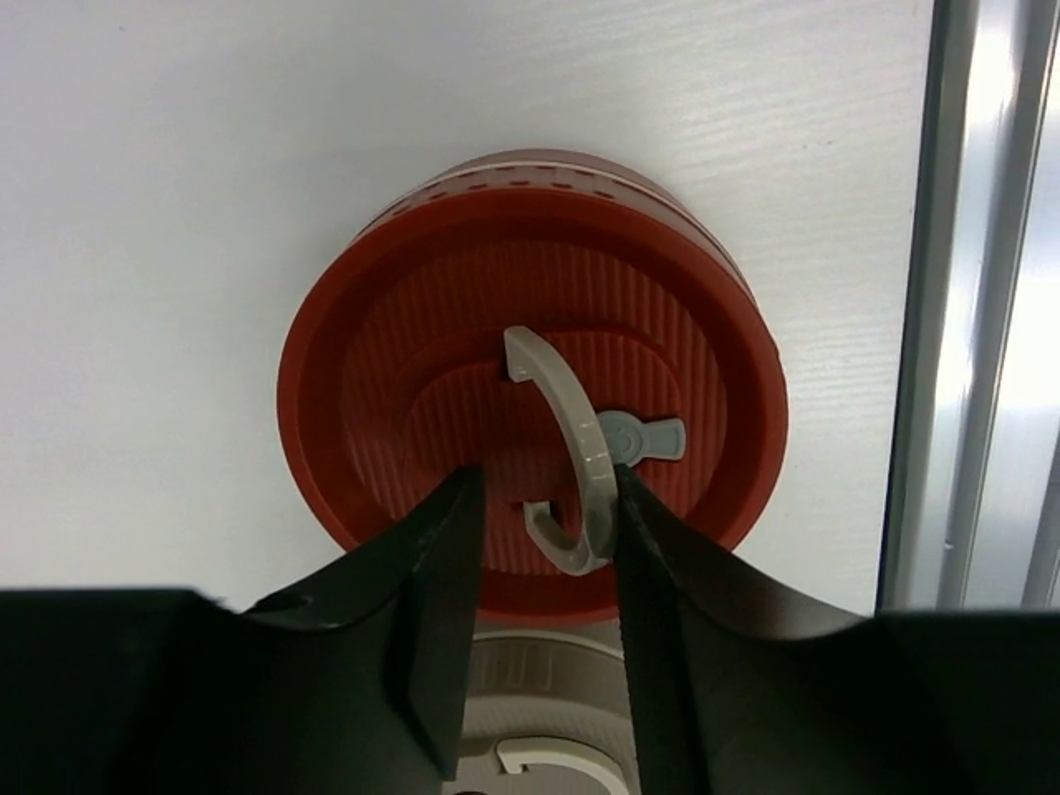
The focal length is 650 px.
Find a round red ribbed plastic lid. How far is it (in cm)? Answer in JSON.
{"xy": [560, 244], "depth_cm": 12.4}
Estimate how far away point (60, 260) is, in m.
0.193
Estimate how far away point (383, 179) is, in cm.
17.7
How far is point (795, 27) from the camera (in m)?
0.154
